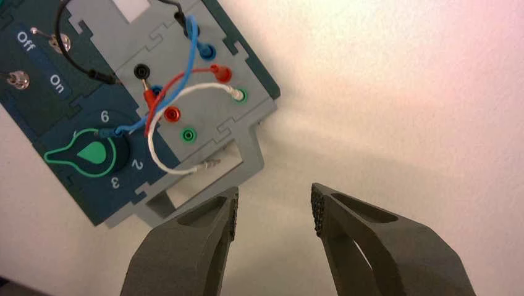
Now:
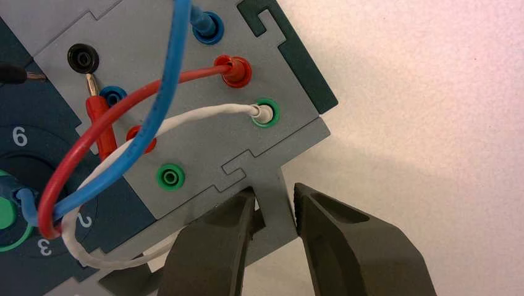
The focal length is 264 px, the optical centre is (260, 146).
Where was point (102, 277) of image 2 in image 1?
[148, 200]
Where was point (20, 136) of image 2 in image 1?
[105, 116]
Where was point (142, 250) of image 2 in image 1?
[172, 181]
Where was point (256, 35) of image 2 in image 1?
[233, 54]
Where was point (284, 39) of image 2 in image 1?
[248, 56]
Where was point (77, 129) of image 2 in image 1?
[137, 110]
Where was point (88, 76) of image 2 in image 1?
[143, 80]
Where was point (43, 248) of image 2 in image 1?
[114, 183]
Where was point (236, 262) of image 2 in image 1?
on the gripper
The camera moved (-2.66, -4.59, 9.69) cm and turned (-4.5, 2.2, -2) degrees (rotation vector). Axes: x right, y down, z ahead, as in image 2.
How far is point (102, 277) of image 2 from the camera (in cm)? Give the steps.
Match in image 1: (148, 200)
Lens distortion: small
With the camera's turn undone = (148, 200) rotated by (4.5, -2.2, 2) degrees = (136, 175)
Shift in y = 175 − 277 = -102 px
Pixels from centre = 175 − 146 = 29 px
Depth = (focal length × move down − pixels from centre × move ahead) / shift = (264 × (-4.59) − 29 × 9.69) / (-102) = (-1211.76 − 281.01) / (-102) = -1492.77 / (-102) = 14.6 cm
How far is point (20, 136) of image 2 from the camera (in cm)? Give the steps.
Match in image 1: (105, 116)
Lens distortion: small
With the camera's turn undone = (105, 116) rotated by (4.5, -2.2, 2) degrees = (90, 88)
Shift in x = 90 − 20 = 70 px
Pixels from centre = 90 − 260 = -170 px
Depth = (focal length × move right − pixels from centre × move ahead) / shift = (264 × (-2.66) − (-170) × 9.69) / 70 = (-702.24 − (-1647.3)) / 70 = 945.06 / 70 = 13.5 cm
